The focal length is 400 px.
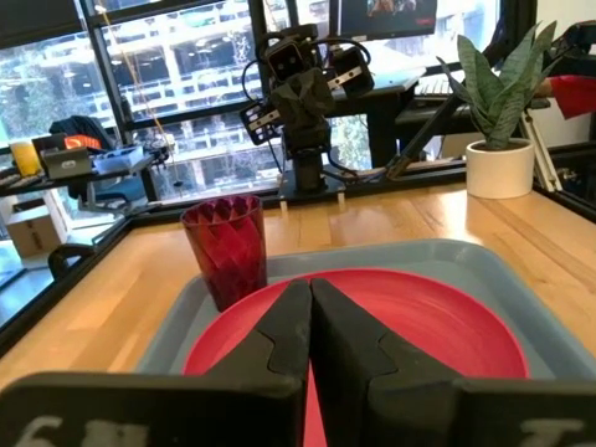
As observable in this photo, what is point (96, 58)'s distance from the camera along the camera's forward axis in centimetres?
315.8

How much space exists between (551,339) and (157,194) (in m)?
2.201

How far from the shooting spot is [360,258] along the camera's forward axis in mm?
508

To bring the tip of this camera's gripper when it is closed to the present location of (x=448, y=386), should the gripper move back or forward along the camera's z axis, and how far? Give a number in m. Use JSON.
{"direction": "back", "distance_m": 0.071}

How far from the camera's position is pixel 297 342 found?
0.069 m

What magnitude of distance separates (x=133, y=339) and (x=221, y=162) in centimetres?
310.9

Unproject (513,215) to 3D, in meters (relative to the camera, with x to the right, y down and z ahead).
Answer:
(0.314, -0.012, 0.609)

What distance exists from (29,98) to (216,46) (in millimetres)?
1683

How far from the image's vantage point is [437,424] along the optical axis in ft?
0.135

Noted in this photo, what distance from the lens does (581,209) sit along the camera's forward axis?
1.908ft

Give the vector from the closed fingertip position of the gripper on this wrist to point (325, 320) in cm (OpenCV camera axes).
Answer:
(0.4, 0.0, -2.7)

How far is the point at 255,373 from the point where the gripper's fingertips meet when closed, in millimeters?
52

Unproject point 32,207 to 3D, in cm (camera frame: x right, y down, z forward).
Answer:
(-221.3, -13.1, 317.8)

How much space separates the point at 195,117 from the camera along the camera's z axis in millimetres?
3330

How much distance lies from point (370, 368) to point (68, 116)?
3.937 m

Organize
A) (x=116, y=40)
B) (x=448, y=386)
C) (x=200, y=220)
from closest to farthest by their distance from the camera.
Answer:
(x=448, y=386) → (x=200, y=220) → (x=116, y=40)

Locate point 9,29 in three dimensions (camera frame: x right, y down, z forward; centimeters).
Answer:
(-230.9, -155.7, 303.6)

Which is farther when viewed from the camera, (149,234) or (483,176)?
(149,234)

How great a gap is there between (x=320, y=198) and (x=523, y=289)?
1.440 ft

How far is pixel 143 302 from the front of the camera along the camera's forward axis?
0.510 metres

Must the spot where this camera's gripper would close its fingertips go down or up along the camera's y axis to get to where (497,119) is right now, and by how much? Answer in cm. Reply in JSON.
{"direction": "up", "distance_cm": 18.2}

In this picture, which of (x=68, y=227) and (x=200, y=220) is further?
(x=68, y=227)

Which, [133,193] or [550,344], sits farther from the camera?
[133,193]

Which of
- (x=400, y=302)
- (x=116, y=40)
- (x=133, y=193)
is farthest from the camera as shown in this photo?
(x=116, y=40)

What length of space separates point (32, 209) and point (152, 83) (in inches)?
56.45

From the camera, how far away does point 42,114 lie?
3303 mm

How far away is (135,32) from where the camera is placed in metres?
3.152
